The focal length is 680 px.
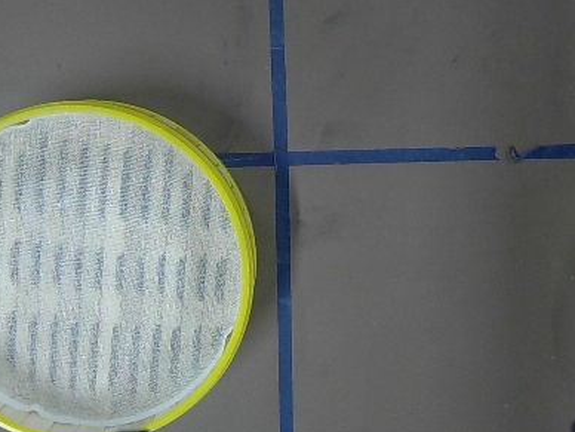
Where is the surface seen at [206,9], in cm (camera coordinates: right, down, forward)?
(-5.6, -14.3, 47.0)

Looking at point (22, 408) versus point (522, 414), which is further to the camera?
point (522, 414)

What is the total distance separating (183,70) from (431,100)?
0.579ft

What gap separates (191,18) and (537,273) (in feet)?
1.017

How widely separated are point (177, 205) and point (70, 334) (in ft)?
0.380

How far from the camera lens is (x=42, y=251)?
470 mm

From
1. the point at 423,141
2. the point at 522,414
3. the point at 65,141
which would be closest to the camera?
the point at 65,141

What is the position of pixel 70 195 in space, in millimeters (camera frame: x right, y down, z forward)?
(-145, -14, 464)

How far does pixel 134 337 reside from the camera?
1.574 ft

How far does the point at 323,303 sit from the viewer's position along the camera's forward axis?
1.654 feet

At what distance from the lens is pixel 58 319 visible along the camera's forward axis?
0.477m

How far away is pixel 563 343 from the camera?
0.512 metres

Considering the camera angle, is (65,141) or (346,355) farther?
(346,355)

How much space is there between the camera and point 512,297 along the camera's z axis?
1.659 ft

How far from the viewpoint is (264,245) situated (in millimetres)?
497

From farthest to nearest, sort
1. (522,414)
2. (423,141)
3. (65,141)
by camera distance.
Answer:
(522,414) > (423,141) > (65,141)

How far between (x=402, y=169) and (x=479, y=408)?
0.191m

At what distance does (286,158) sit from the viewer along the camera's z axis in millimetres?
487

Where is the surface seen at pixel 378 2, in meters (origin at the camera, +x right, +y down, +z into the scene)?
(0.063, -0.149, 0.470)

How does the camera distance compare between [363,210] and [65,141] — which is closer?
[65,141]

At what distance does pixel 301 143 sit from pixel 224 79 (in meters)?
0.070

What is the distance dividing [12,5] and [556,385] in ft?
1.571

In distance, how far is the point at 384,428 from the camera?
20.49 inches
